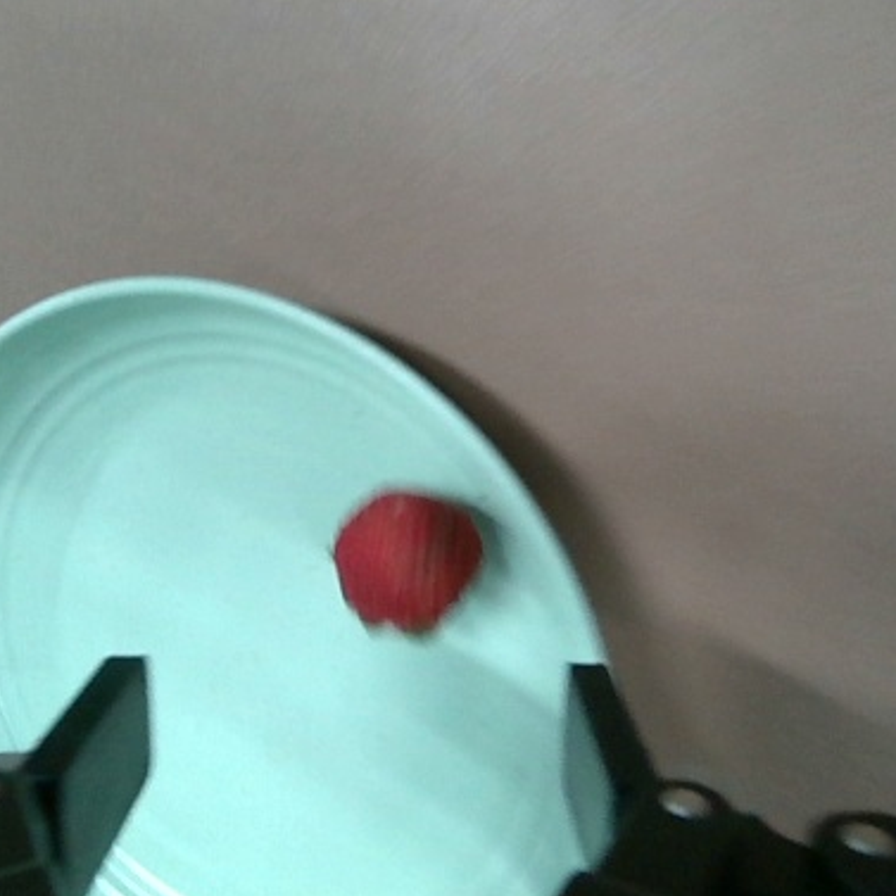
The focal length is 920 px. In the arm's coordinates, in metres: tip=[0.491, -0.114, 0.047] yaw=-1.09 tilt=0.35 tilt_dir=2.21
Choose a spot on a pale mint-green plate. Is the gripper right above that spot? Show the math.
Pale mint-green plate: pixel (134, 474)
Spot straight below the gripper: (444, 623)
Error right in the image ≈ -0.085 m
Error up in the image ≈ 0.030 m
Image right, in the arm's axes = (cos(yaw), sin(yaw)) = (cos(-1.09), sin(-1.09)) = (0.462, -0.887)
Image up, in the arm's axes = (-sin(yaw), cos(yaw)) = (0.887, 0.462)
Move = error right × image right + error up × image up = -0.085 × (0.462, -0.887) + 0.030 × (0.887, 0.462) = (-0.013, 0.089) m
Target = tip + move = (0.491, -0.114) + (-0.013, 0.089) = (0.478, -0.025) m
Length of the move = √((-0.013)² + 0.089²) = 0.090 m
Lined up (within 0.02 m)? 0.090 ≥ 0.02, so no
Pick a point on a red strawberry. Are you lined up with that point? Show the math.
Red strawberry: pixel (409, 550)
Spot straight below the gripper: (444, 623)
Error right in the image ≈ -0.001 m
Error up in the image ≈ 0.024 m
Image right, in the arm's axes = (cos(yaw), sin(yaw)) = (cos(-1.09), sin(-1.09)) = (0.462, -0.887)
Image up, in the arm's axes = (-sin(yaw), cos(yaw)) = (0.887, 0.462)
Move = error right × image right + error up × image up = -0.001 × (0.462, -0.887) + 0.024 × (0.887, 0.462) = (0.021, 0.012) m
Target = tip + move = (0.491, -0.114) + (0.021, 0.012) = (0.512, -0.102) m
Length of the move = √(0.021² + 0.012²) = 0.024 m
Lined up (within 0.02 m)? 0.024 ≥ 0.02, so no
